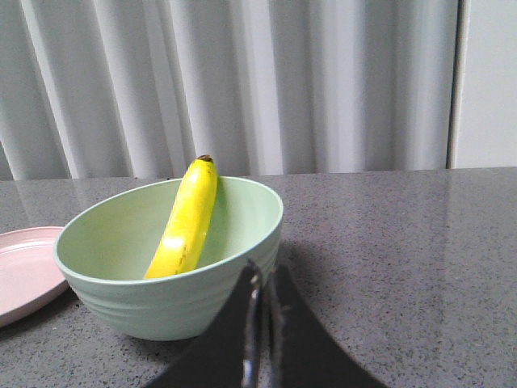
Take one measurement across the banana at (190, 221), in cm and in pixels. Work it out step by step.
Actual size ≈ 4.1 cm
Edge pixels: (171, 214), (208, 229)
Apparent size = sqrt((208 - 171)^2 + (229 - 214)^2) = 40 px
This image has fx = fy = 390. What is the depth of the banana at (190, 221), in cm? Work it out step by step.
Distance = focal length * actual size / apparent size = 390 * 4.1 / 40 = 40.0 cm
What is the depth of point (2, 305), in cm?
41.0
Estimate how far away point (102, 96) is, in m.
0.756
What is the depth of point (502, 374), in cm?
28.3
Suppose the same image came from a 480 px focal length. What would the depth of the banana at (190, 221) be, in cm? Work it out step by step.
Distance = focal length * actual size / apparent size = 480 * 4.1 / 40 = 49.2 cm
